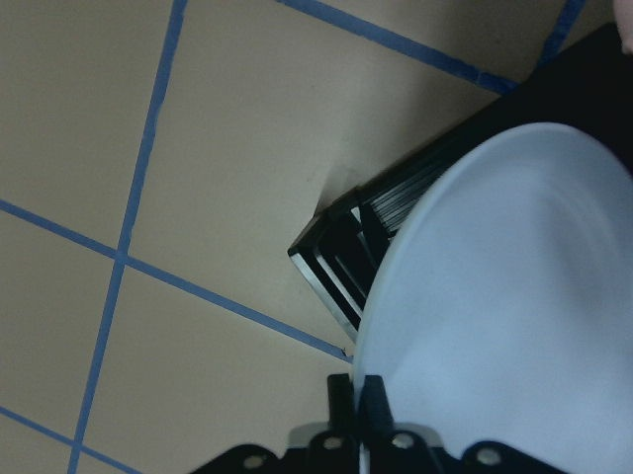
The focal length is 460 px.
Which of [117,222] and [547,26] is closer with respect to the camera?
[547,26]

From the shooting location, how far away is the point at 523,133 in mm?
176

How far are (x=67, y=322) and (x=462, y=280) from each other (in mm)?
377

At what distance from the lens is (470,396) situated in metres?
0.21

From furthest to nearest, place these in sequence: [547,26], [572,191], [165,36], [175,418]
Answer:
1. [175,418]
2. [165,36]
3. [547,26]
4. [572,191]

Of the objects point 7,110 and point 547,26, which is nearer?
point 547,26

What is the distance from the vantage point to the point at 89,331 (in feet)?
1.38

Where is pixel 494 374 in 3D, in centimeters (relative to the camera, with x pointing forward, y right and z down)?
(21.0, 8.0, 6.2)

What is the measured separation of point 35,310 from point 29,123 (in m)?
0.17

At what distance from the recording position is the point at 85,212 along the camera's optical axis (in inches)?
15.01

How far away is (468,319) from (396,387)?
4.4 centimetres

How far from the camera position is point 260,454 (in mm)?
106

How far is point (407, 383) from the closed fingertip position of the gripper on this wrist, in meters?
0.04

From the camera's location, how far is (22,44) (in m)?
0.34

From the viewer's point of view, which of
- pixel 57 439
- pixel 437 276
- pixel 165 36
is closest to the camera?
pixel 437 276

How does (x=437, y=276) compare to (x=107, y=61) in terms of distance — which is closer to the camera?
(x=437, y=276)

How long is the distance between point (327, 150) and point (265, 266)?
0.345ft

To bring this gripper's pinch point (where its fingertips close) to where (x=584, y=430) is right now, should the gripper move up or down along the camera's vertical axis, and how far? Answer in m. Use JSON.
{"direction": "down", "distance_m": 0.038}

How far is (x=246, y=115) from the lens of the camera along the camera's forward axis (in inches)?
12.99

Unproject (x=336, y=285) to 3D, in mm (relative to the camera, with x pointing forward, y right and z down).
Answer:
(283, 11, 29)

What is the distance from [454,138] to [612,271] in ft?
0.36

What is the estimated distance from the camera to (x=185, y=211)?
36.4cm

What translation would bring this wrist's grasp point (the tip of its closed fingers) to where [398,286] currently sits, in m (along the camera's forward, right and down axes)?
(0.016, 0.018, -0.039)

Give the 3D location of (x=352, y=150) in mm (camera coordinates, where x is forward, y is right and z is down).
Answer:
(324, 24, -63)

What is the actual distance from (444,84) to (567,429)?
0.698 feet

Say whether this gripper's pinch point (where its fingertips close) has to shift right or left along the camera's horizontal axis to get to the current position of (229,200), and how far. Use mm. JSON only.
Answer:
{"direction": "left", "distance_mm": 81}

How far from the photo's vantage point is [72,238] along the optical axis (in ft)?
1.28
